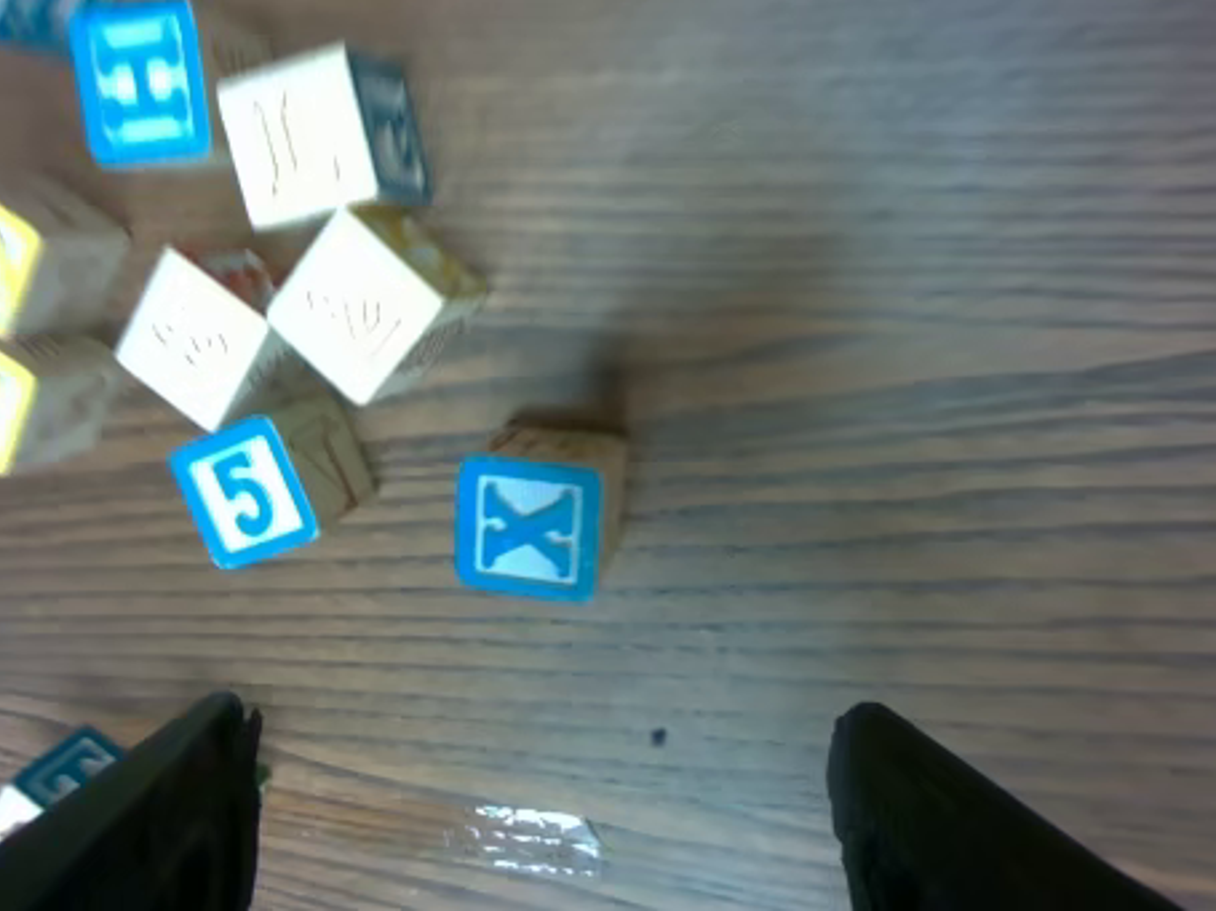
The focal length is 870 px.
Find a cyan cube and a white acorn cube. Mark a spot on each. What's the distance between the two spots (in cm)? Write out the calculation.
Cyan cube: at (546, 484), depth ≈ 17.6 cm
White acorn cube: at (319, 118), depth ≈ 17.4 cm
Offset across the image ≈ 8.7 cm
Depth offset = 17.6 − 17.4 = 0.2 cm
Distance = √(offset across the image² + depth offset²) = √(8.7² + 0.2²) = 8.7 cm
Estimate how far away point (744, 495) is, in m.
0.201
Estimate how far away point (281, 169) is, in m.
0.178
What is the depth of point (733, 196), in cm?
18.8
